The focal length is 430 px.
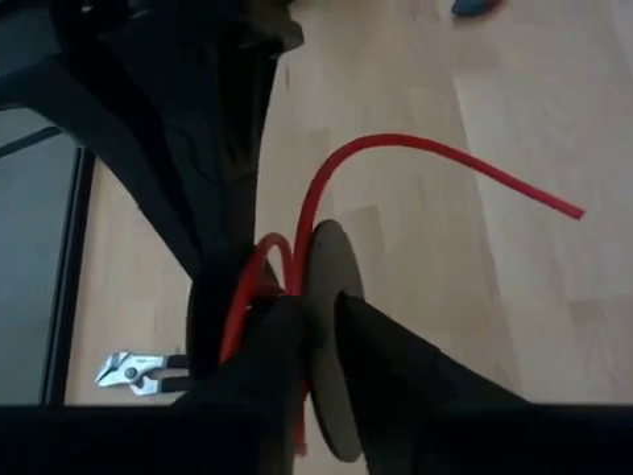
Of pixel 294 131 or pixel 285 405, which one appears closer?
pixel 285 405

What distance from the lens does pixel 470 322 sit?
34.5 cm

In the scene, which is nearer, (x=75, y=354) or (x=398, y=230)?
(x=398, y=230)

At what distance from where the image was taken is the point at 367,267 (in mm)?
389

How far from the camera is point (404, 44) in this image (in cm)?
44.8

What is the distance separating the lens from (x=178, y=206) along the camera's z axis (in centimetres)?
10.7

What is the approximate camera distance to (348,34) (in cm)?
47.9

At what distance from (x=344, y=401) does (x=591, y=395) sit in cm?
27.8

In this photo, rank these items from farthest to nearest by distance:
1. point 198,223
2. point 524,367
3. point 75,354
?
point 75,354
point 524,367
point 198,223

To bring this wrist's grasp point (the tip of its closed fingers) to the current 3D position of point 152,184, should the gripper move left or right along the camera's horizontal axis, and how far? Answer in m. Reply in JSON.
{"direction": "left", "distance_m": 0.042}

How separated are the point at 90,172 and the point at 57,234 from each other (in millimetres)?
1374

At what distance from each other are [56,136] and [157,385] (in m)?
1.928

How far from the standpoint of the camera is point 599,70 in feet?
1.218

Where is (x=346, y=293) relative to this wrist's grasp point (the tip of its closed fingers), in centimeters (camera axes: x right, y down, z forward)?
(0.6, -0.5, 0.3)

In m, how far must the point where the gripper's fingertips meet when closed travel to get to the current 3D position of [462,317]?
0.268

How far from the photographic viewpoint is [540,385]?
316mm

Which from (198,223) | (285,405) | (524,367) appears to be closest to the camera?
(285,405)

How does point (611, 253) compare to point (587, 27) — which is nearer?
point (611, 253)

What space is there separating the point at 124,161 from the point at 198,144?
0.067ft

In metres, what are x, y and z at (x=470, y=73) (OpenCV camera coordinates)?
(0.143, -0.154, 0.412)

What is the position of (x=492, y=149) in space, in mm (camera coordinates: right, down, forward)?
(151, -76, 382)

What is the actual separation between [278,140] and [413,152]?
0.483 feet

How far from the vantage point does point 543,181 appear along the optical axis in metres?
0.359

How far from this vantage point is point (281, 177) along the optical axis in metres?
0.452

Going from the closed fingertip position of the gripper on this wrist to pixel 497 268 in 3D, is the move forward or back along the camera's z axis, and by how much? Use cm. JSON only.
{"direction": "forward", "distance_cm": 24.1}

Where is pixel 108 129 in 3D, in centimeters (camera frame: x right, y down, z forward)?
(-5.0, -2.6, 9.8)

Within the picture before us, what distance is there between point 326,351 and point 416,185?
314mm
